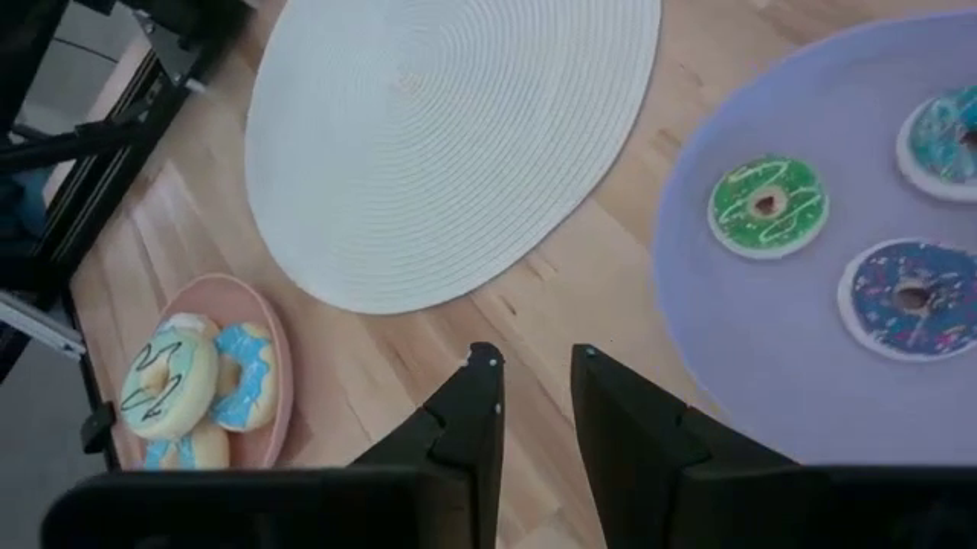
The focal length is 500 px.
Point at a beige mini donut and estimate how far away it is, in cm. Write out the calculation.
Position in the image: (246, 403)
Opposite edges: (242, 431), (250, 323)
Span in pixels = sqrt((250 - 242)**2 + (431 - 323)**2) = 108 px
True span ~ 8.0 cm
Depth = focal length * true span / span in pixels = 500 * 8.0 / 108 = 37.0 cm
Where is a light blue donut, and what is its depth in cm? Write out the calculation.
Position in the image: (238, 343)
Opposite edges: (238, 429), (245, 326)
Span in pixels = sqrt((245 - 238)**2 + (429 - 326)**2) = 103 px
True span ~ 7.6 cm
Depth = focal length * true span / span in pixels = 500 * 7.6 / 103 = 36.9 cm
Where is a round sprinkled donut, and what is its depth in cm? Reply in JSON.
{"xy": [938, 134], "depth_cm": 20.5}
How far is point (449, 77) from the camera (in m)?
0.358
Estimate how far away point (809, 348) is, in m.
0.222
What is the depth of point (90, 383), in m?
0.540
